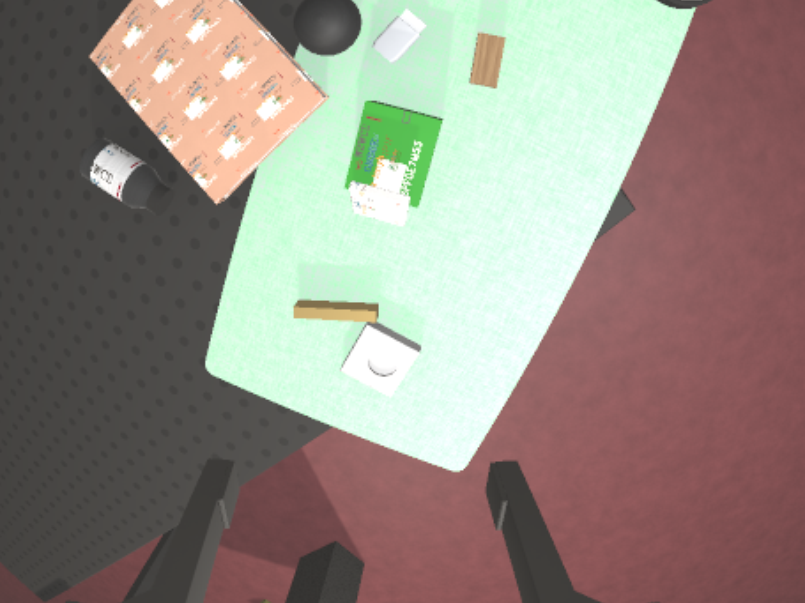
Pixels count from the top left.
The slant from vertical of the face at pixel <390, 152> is 90 deg.
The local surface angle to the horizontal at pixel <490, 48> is 0 deg.
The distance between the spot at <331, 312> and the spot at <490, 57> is 0.27 m.
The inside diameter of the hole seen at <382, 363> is 0.03 m.
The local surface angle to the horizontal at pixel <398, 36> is 1 deg.
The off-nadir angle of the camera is 23 deg.
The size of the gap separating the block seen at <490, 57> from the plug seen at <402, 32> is 0.04 m.
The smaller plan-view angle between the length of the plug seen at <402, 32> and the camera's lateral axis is 47 deg.
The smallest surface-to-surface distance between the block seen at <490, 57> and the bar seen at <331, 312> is 0.22 m.
